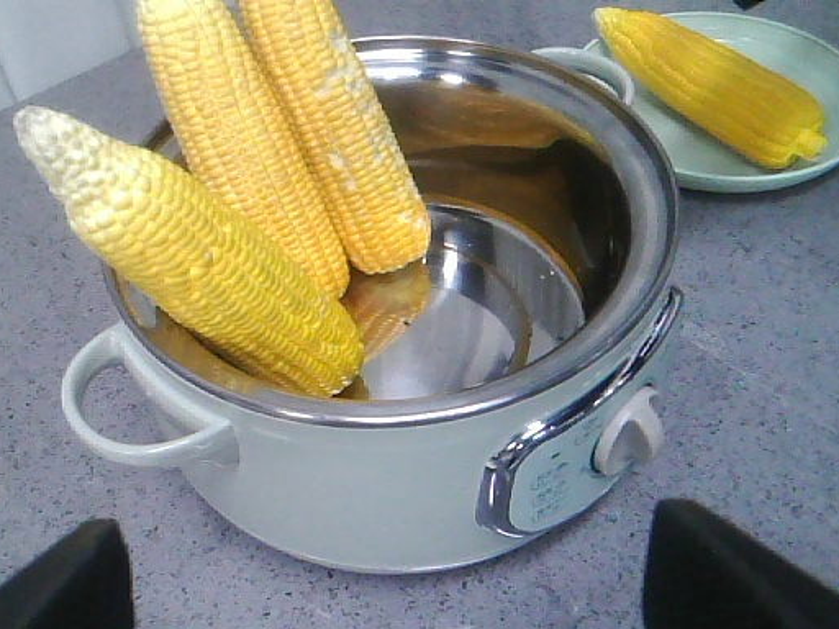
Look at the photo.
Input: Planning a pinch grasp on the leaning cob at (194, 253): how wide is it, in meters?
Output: 0.042 meters
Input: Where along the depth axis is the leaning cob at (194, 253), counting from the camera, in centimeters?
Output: 27.7 centimeters
